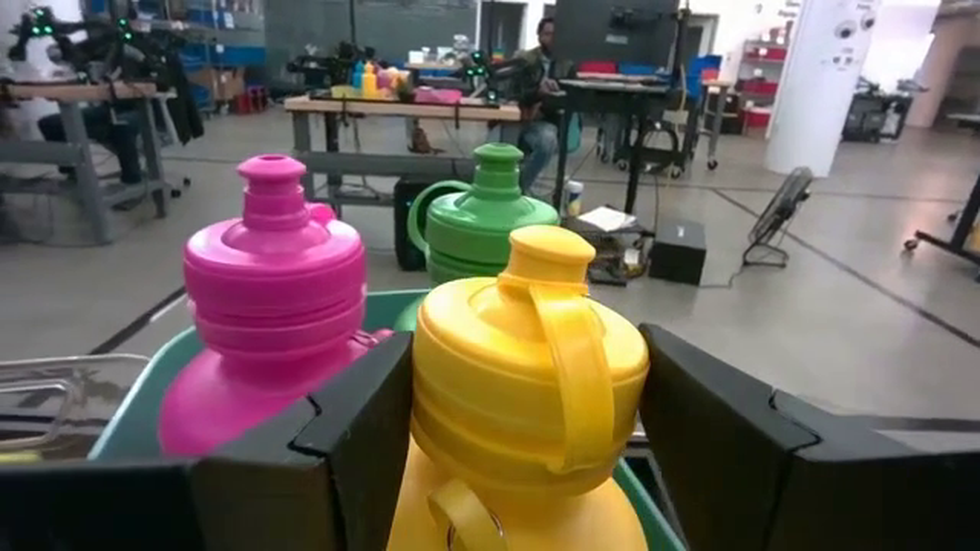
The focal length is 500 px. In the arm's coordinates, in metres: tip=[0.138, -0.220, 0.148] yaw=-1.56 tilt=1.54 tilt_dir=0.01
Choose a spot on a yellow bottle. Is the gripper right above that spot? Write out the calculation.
Yellow bottle: pixel (529, 384)
Where the gripper would land: (536, 357)
Gap right in the image ≈ -0.003 m
Gap up in the image ≈ -0.026 m
Image right, in the arm's axes = (cos(yaw), sin(yaw)) = (cos(-1.56), sin(-1.56)) = (0.011, -1.000)
Image up, in the arm's axes = (-sin(yaw), cos(yaw)) = (1.000, 0.011)
Move = gap right × image right + gap up × image up = -0.003 × (0.011, -1.000) + (-0.026) × (1.000, 0.011) = (-0.026, 0.003) m
Goal = tip + move = (0.138, -0.220) + (-0.026, 0.003) = (0.112, -0.217) m
Length of the move = √((-0.026)² + 0.003²) = 0.026 m
Lined up (within 0.02 m)? 0.026 ≥ 0.02, so no
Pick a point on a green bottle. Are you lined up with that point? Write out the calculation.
Green bottle: pixel (493, 207)
Where the gripper would land: (536, 357)
Gap right in the image ≈ -0.009 m
Gap up in the image ≈ 0.076 m
Image right, in the arm's axes = (cos(yaw), sin(yaw)) = (cos(-1.56), sin(-1.56)) = (0.011, -1.000)
Image up, in the arm's axes = (-sin(yaw), cos(yaw)) = (1.000, 0.011)
Move = gap right × image right + gap up × image up = -0.009 × (0.011, -1.000) + 0.076 × (1.000, 0.011) = (0.076, 0.010) m
Goal = tip + move = (0.138, -0.220) + (0.076, 0.010) = (0.214, -0.210) m
Length of the move = √(0.076² + 0.010²) = 0.077 m
Lined up (within 0.02 m)? 0.077 ≥ 0.02, so no
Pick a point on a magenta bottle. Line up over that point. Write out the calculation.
Magenta bottle: pixel (277, 328)
Where the gripper would land: (536, 357)
Gap right in the image ≈ -0.066 m
Gap up in the image ≈ 0.022 m
Image right, in the arm's axes = (cos(yaw), sin(yaw)) = (cos(-1.56), sin(-1.56)) = (0.011, -1.000)
Image up, in the arm's axes = (-sin(yaw), cos(yaw)) = (1.000, 0.011)
Move = gap right × image right + gap up × image up = -0.066 × (0.011, -1.000) + 0.022 × (1.000, 0.011) = (0.021, 0.066) m
Goal = tip + move = (0.138, -0.220) + (0.021, 0.066) = (0.159, -0.154) m
Length of the move = √(0.021² + 0.066²) = 0.069 m
Lined up before the move (within 0.02 m)? 0.069 ≥ 0.02, so no
